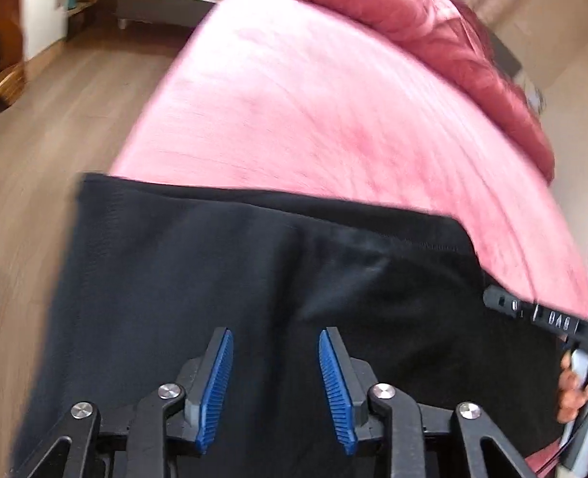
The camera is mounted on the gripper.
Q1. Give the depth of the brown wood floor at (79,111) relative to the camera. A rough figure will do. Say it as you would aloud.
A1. thirty inches

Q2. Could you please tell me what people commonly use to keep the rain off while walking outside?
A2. An umbrella

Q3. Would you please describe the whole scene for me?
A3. A piece of dark fabric is spread over a soft pink surface, with a brown floor visible off to the left. A gripper with blue pads reaches in from the bottom, and part of another dark gripper appears at the right edge.

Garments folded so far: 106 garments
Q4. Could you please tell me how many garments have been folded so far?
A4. So far, 106 garments have been folded.

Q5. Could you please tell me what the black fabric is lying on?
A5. The black fabric is lying on a pink cover.

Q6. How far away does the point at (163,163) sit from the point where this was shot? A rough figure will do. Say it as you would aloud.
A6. eight inches

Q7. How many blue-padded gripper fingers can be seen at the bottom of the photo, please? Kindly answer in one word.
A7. Two

